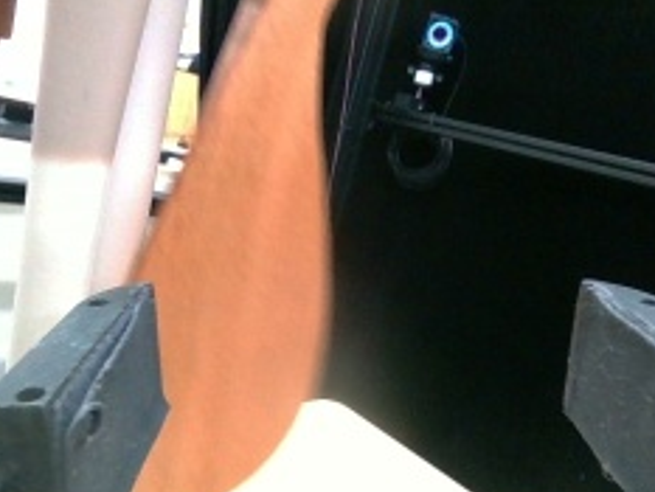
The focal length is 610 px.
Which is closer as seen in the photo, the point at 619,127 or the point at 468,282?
the point at 619,127

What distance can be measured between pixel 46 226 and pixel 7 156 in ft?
4.257

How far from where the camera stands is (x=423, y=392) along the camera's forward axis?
145.2cm

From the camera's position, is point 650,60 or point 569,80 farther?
point 569,80

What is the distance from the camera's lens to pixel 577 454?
1.188 m

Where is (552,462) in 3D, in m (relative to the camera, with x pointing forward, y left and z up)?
(1.223, -0.455, -0.439)

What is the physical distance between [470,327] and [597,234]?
339 millimetres

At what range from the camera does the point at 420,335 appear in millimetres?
1461

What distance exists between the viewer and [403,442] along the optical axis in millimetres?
1484

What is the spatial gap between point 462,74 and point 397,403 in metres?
0.791

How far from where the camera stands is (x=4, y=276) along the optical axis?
56.68 inches

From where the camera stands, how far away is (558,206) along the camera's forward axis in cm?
123.5

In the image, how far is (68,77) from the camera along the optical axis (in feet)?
0.449

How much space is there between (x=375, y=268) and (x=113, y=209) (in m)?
1.418

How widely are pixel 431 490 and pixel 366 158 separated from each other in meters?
1.040

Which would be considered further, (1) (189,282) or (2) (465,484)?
(2) (465,484)

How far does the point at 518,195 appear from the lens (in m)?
1.300

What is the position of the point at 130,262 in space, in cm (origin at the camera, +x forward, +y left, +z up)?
(15.5, 5.1, -0.4)

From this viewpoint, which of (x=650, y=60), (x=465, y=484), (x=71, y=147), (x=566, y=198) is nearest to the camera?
(x=71, y=147)

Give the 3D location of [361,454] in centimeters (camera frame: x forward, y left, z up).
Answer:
(61.3, -3.4, -21.3)

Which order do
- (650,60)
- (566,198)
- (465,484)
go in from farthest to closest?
(465,484)
(566,198)
(650,60)

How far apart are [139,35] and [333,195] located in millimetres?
1343

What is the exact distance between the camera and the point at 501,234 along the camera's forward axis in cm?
132.6
